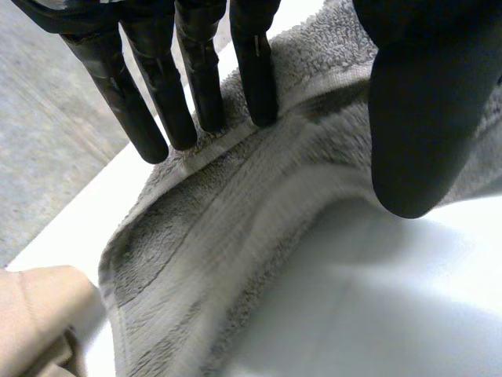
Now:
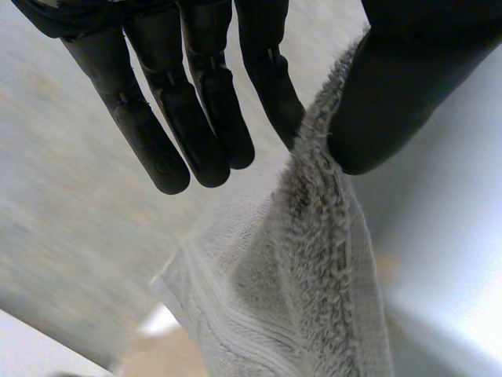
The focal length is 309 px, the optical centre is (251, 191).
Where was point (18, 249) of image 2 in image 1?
out of view
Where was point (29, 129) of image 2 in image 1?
out of view
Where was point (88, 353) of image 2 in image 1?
out of view
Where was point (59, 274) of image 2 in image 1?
out of view
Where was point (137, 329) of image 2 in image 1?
out of view
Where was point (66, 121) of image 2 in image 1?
out of view
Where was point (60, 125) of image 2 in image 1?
out of view
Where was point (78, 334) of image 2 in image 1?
out of view
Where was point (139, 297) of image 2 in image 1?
out of view
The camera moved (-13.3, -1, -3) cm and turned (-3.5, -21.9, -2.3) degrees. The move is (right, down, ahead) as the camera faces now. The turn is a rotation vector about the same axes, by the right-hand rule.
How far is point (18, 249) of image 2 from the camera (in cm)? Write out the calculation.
Same point in image 1: out of view, so can't triangulate
Depth by eye ~ 51.1 cm
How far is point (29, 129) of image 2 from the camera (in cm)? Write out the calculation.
Same point in image 1: out of view, so can't triangulate
Depth by eye ~ 49.7 cm
